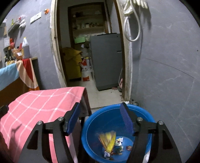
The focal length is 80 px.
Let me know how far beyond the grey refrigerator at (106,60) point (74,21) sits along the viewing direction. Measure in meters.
Approx. 0.354 m
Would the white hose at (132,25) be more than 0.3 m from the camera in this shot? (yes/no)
Yes
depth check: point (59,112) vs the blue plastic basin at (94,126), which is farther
The blue plastic basin at (94,126)
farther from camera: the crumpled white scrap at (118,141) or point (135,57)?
Point (135,57)
